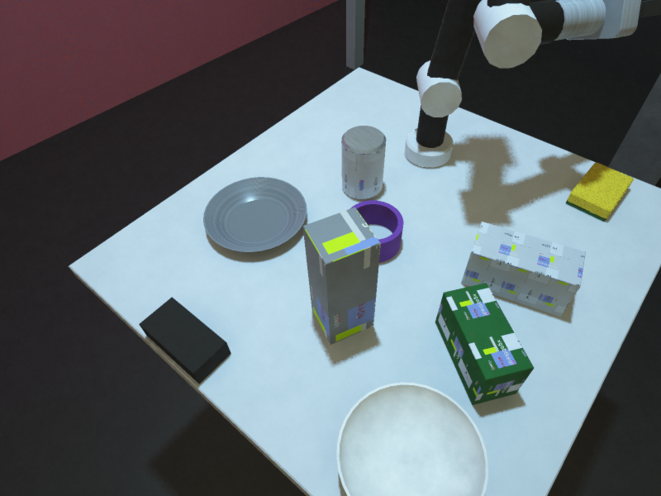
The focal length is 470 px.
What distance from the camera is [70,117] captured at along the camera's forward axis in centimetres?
239.9

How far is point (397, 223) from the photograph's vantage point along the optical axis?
29.32 inches

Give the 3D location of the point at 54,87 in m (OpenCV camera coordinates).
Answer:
(-1.340, -0.781, 2.267)

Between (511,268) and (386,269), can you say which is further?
(386,269)

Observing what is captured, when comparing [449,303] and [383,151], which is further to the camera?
[383,151]

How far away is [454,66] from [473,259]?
31.5cm

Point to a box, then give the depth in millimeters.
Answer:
(525, 269), 633 millimeters

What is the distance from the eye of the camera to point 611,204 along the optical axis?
0.77 meters

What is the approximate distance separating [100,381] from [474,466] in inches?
54.08

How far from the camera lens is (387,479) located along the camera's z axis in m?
0.54

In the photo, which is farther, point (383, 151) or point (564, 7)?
point (383, 151)

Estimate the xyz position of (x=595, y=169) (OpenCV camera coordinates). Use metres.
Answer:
(0.470, -0.138, 0.827)

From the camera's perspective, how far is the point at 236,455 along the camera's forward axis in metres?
1.37

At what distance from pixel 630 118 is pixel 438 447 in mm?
2423

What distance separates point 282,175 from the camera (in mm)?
881

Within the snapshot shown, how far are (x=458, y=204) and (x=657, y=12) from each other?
0.38 meters

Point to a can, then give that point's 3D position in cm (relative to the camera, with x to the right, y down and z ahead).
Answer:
(363, 161), at (5.3, -14.1, 76.2)

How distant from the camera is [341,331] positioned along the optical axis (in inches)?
25.17

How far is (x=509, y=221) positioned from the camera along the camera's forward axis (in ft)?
2.60
